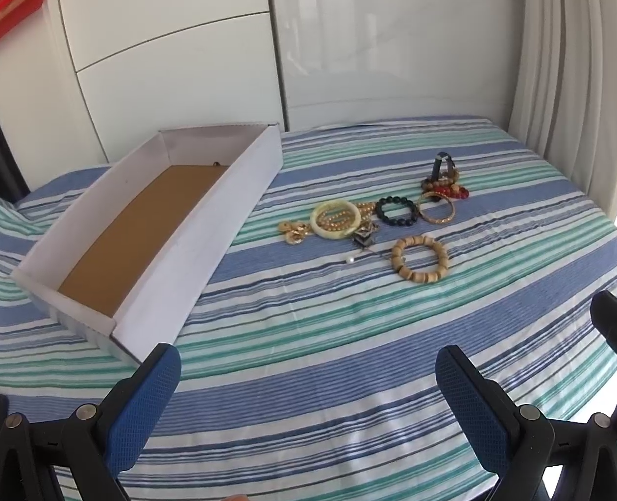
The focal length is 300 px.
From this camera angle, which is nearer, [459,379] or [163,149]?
[459,379]

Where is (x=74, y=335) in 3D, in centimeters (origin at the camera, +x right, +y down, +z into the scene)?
(-35.7, 12.6, 34.4)

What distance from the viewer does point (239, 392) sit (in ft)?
0.960

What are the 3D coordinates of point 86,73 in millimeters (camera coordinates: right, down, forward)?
(-546, -444, 496)

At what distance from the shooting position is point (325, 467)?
22.6cm

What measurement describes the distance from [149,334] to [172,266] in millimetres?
84

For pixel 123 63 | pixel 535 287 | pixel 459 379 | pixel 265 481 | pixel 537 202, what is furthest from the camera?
pixel 123 63

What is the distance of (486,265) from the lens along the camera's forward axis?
38.3 cm

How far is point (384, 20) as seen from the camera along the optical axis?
57.6 centimetres

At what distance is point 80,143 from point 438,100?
0.996 metres

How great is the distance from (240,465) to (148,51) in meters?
0.801

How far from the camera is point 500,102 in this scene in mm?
779

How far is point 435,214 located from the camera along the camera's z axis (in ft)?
1.554

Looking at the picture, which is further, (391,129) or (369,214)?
(391,129)

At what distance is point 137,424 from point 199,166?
2.204 ft

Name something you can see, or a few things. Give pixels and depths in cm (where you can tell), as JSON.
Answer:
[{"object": "long white box", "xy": [232, 203], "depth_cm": 44.0}, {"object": "small pearl", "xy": [351, 260], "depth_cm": 40.9}, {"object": "thin gold bangle", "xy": [436, 207]}, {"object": "black bead bracelet", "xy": [396, 211]}, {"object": "pale jade bangle", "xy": [335, 221]}, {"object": "wooden bead bracelet", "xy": [419, 260]}]

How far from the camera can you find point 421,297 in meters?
0.358

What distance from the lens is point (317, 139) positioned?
70.8 centimetres
